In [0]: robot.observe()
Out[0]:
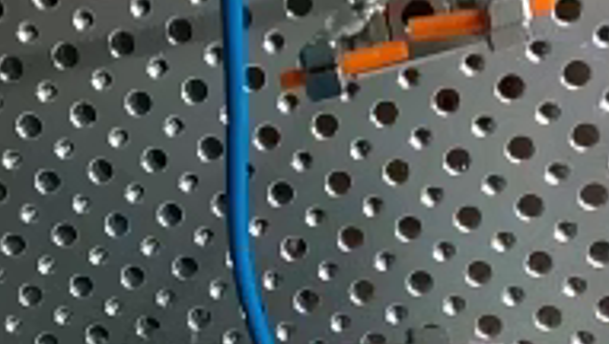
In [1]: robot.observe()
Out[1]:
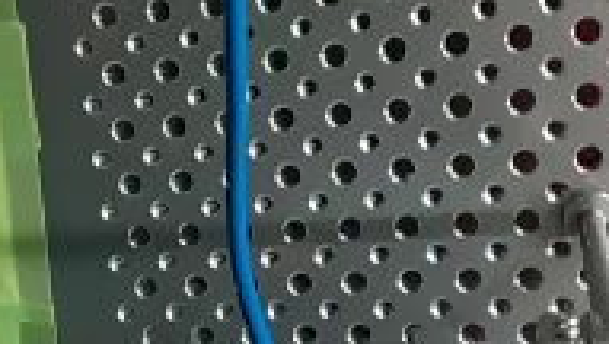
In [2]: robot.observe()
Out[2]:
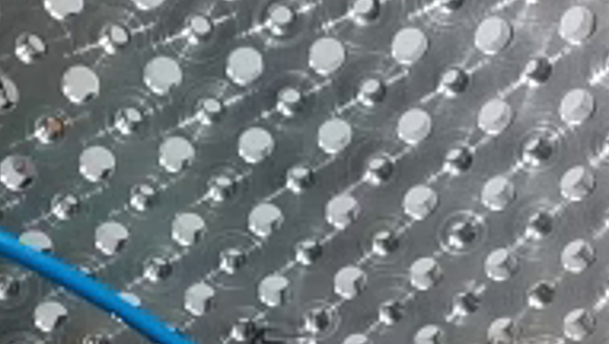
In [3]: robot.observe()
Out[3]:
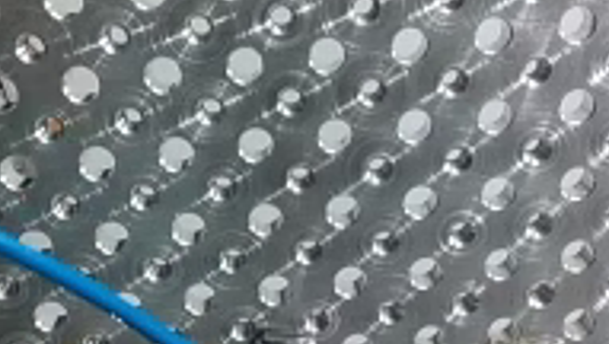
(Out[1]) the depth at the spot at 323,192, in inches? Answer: 13.2
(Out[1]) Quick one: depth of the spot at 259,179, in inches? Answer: 13.3
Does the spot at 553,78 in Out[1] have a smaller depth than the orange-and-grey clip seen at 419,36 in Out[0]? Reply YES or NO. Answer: NO
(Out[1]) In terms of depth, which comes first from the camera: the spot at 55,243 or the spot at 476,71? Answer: spot at 476,71
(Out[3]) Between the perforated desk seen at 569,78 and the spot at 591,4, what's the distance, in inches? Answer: 0.7
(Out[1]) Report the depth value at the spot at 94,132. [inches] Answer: 13.8
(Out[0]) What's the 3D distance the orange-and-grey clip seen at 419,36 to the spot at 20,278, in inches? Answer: 9.4
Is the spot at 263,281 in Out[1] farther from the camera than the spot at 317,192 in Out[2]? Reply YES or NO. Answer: YES
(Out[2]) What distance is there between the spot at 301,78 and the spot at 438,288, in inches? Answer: 2.6
